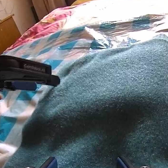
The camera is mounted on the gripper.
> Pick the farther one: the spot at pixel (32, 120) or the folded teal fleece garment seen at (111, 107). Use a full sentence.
Out of the spot at pixel (32, 120) and the folded teal fleece garment seen at (111, 107), the one further from the camera is the spot at pixel (32, 120).
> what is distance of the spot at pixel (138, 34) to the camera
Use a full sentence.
The spot at pixel (138, 34) is at a depth of 49.5 cm.
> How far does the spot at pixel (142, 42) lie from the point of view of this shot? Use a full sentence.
The spot at pixel (142, 42) is at a depth of 32.2 cm.
